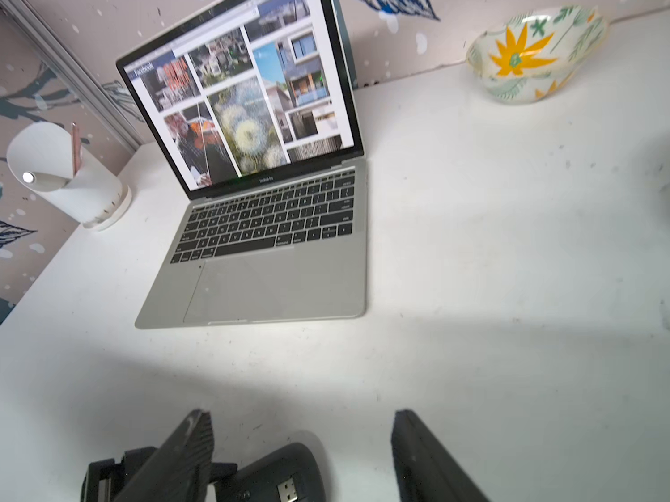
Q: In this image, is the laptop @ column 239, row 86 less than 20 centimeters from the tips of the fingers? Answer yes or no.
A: No.
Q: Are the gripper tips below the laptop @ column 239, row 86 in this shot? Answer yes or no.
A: Yes.
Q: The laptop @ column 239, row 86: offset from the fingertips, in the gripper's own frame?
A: Left by 8.4 centimeters / up by 9.4 centimeters / forward by 37.7 centimeters.
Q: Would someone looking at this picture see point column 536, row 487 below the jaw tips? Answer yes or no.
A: Yes.
